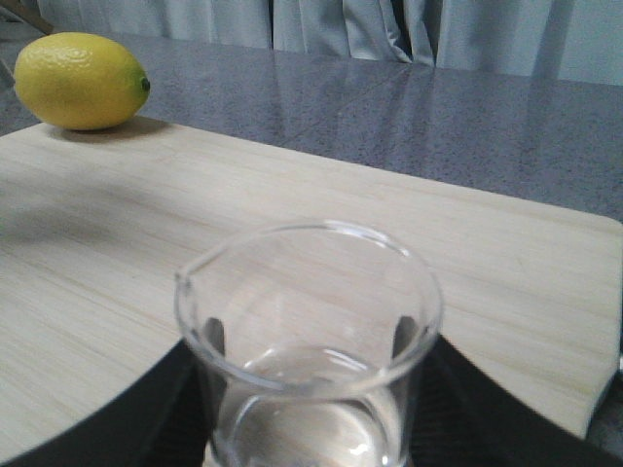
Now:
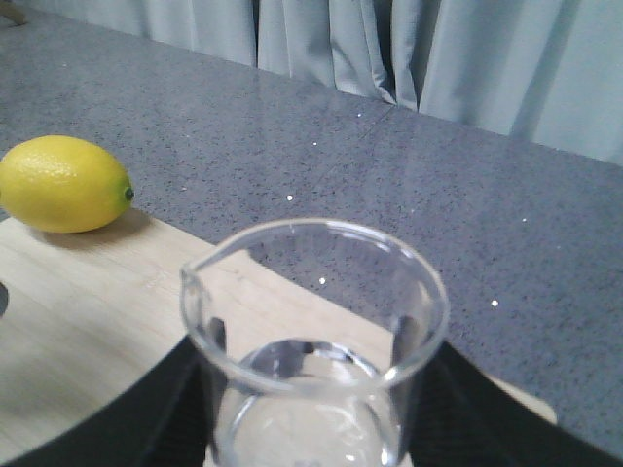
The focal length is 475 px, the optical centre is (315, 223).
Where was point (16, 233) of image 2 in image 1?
[33, 136]
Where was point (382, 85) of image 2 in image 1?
[396, 43]
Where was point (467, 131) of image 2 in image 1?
[487, 77]
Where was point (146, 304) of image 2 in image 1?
[163, 172]
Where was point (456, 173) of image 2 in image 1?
[479, 100]
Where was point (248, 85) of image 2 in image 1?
[264, 58]
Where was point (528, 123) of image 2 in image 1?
[548, 63]
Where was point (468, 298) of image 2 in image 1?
[506, 174]
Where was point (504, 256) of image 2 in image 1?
[540, 147]
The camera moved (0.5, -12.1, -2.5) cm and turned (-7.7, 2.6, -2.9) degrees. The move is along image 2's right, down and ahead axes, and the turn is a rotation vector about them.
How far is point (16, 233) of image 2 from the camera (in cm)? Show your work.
In image 1: (33, 136)
Lens distortion: small
Corrected for the turn = (33, 136) rotated by (7.7, -2.6, 2.9) degrees = (-2, 48)
Parallax in y = 48 - 233 = -185 px
Pixels from centre = 48 - 223 = -175 px
Depth = (focal length · move down - pixels from centre · move ahead) / parallax = (475 · (-12.1) - (-175) · (-2.5)) / (-185) = (-5747.5 - 437.5) / (-185) = -6185 / (-185) = 33.4 cm
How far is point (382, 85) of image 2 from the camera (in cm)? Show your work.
In image 1: (396, 43)
Lens distortion: small
Corrected for the turn = (396, 43) rotated by (7.7, -2.6, 2.9) degrees = (389, -29)
Parallax in y = -29 - 85 = -114 px
Pixels from centre = -29 - 223 = -252 px
Depth = (focal length · move down - pixels from centre · move ahead) / parallax = (475 · (-12.1) - (-252) · (-2.5)) / (-114) = (-5747.5 - 630) / (-114) = -6377.5 / (-114) = 55.9 cm
